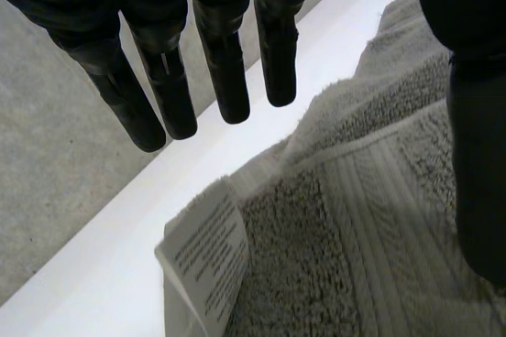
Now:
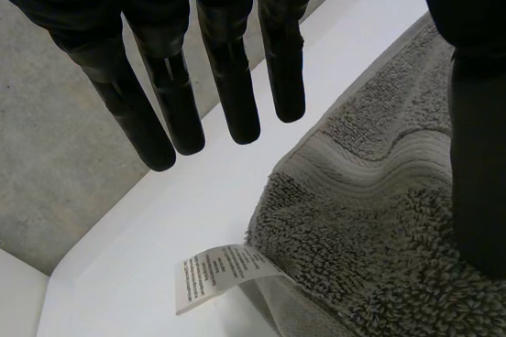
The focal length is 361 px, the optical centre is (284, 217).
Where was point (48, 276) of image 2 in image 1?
out of view
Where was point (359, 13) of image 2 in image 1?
[255, 121]
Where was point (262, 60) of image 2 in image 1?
[142, 170]
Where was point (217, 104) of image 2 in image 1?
[80, 231]
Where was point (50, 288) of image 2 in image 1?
out of view
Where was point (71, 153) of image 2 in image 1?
out of view
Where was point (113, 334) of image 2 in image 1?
out of view
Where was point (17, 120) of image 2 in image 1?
out of view
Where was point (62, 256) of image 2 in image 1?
out of view
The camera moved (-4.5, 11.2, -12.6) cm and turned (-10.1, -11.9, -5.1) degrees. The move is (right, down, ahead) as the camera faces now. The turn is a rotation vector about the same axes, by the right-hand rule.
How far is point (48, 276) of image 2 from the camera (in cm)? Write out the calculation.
In image 1: out of view, so can't triangulate
Estimated depth ~ 58.8 cm
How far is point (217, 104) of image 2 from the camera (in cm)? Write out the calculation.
In image 1: (80, 231)
Lens distortion: small
Corrected for the turn = (80, 231) rotated by (10.1, 11.9, 5.1) degrees = (170, 155)
Shift in y = 155 - 104 = 51 px
Pixels from centre = 155 - 217 = -62 px
Depth = (focal length * move down - pixels from centre * move ahead) / shift = (361 * 11.2 - (-62) * (-12.6)) / 51 = (4043.2 - 781.2) / 51 = 3262 / 51 = 64.0 cm
